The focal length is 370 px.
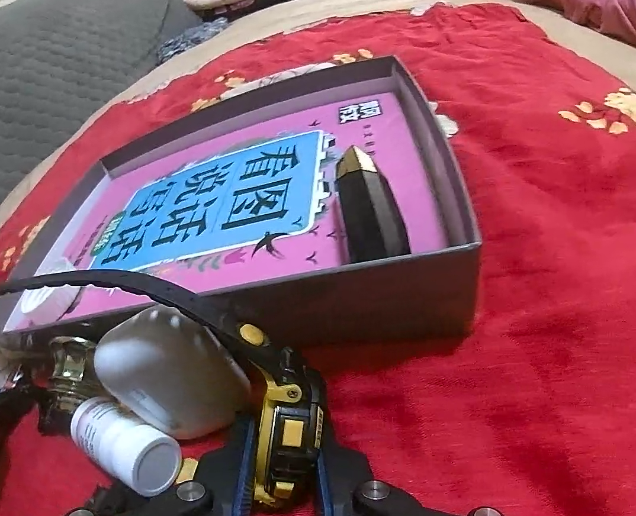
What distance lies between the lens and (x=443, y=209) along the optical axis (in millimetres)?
148

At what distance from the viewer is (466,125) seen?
0.21m

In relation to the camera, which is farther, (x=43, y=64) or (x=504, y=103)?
(x=43, y=64)

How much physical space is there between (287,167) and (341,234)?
8.2cm

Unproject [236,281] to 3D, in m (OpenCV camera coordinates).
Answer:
(-0.036, 0.010, 0.162)

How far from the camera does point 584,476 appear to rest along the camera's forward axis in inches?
2.71

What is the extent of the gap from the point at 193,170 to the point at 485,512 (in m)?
0.28

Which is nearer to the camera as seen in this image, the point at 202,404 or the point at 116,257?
the point at 202,404

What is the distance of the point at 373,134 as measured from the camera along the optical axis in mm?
224

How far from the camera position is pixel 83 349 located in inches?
5.33

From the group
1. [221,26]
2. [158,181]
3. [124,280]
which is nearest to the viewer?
[124,280]

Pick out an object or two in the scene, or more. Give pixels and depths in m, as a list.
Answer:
- large white bottle (169,376): 0.105 m
- small white pill bottle (127,447): 0.098 m

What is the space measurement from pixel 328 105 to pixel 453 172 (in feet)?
0.59

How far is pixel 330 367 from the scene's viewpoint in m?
0.13

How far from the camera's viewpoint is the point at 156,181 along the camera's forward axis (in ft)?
0.95

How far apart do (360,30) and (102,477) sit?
58.8 centimetres

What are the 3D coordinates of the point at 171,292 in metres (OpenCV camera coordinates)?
(-0.042, 0.009, 0.100)

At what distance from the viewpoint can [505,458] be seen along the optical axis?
0.278ft
